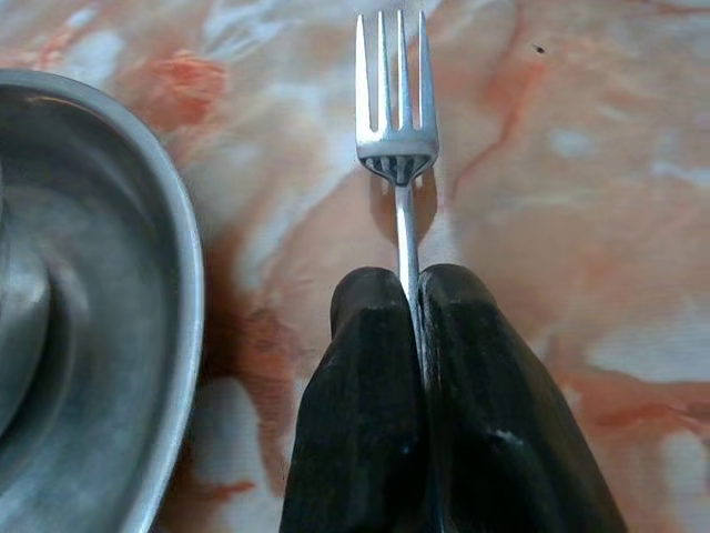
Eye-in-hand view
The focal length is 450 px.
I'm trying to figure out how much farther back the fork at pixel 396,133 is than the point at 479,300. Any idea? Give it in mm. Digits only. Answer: 55
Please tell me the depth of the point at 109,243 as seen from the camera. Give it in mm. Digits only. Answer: 130
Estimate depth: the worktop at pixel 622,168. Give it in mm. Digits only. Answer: 131
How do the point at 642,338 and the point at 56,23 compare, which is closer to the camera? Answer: point at 642,338
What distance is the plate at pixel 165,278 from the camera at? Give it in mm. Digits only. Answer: 113
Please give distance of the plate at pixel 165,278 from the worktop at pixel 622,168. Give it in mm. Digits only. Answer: 133
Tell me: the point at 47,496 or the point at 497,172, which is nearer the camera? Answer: point at 47,496
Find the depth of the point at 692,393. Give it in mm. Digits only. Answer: 103
